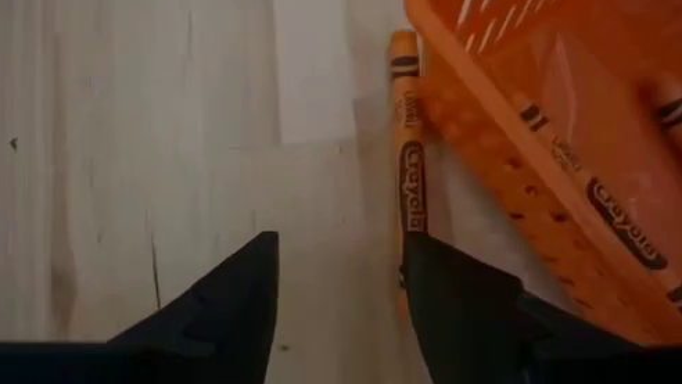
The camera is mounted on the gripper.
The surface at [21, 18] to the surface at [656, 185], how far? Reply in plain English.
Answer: Looks like 202 millimetres.
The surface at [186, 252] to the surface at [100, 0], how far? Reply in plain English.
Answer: Looks like 87 millimetres.
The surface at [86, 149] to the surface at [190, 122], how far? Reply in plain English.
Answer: Looks like 33 millimetres.
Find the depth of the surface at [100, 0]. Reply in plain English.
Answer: 138 millimetres or so.
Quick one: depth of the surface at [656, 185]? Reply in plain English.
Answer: It's about 137 millimetres away.
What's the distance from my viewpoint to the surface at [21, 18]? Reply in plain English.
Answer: It's roughly 135 millimetres from the lens.
